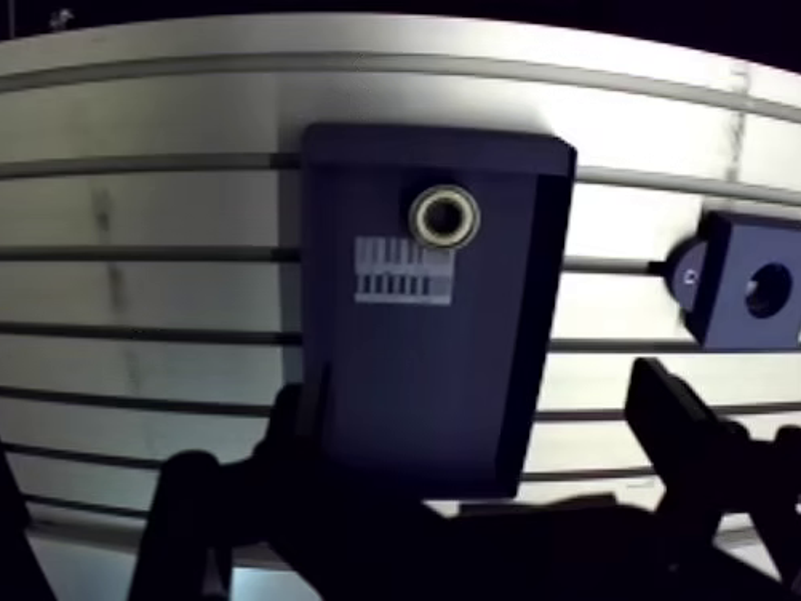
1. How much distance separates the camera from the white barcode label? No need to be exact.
Approx. 0.31 metres
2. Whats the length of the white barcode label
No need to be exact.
Approx. 0.05 metres
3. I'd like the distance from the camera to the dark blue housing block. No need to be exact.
Approx. 0.32 metres
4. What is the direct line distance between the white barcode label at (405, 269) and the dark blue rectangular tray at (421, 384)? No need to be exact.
Approx. 0.07 metres
